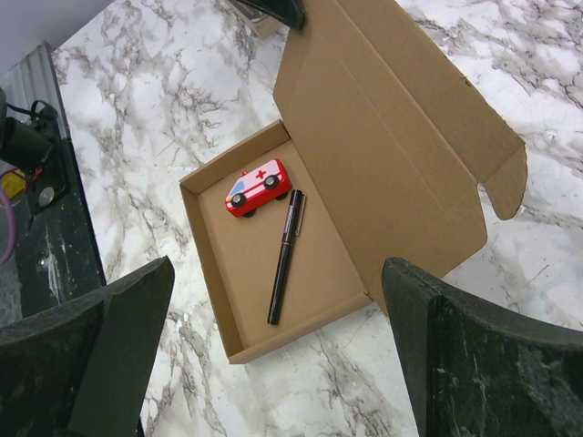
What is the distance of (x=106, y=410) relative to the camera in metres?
0.09

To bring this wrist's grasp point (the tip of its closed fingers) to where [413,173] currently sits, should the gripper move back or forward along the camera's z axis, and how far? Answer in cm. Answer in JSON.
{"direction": "forward", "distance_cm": 6.4}

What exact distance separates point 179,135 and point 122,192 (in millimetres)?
106

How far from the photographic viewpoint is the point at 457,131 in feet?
0.59

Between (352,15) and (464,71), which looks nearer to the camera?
(352,15)

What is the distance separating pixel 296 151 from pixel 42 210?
0.39 m

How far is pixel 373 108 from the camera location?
238 millimetres

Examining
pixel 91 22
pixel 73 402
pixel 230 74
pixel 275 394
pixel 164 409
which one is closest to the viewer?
pixel 73 402

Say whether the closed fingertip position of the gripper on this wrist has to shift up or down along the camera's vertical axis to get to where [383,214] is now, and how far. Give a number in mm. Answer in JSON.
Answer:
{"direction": "up", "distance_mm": 22}

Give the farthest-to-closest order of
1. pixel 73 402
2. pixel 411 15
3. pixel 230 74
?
pixel 230 74 > pixel 411 15 > pixel 73 402

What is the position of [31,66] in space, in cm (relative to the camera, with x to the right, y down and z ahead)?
(-49.9, -29.3, 67.6)

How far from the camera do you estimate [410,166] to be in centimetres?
21.5

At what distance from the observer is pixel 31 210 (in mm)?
516

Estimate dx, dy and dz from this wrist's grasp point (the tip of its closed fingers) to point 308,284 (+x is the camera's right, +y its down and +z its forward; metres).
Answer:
(0.021, 0.041, 0.180)

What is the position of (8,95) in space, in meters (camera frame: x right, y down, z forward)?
(-0.538, -0.237, 0.670)

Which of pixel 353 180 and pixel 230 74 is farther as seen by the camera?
pixel 230 74

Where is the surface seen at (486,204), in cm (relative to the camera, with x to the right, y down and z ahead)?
(16.3, -1.3, 30.1)

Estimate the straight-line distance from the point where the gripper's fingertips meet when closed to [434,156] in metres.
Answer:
0.11

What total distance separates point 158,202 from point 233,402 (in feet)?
0.80

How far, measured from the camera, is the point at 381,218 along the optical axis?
0.25 m

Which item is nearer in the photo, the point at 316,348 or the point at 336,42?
the point at 336,42

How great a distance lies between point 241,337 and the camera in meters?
0.34

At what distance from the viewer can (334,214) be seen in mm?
312

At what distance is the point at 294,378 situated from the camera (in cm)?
30.9

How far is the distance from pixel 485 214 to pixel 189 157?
33.0 centimetres

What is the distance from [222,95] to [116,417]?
0.42m

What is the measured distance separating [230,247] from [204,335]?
9.1 centimetres
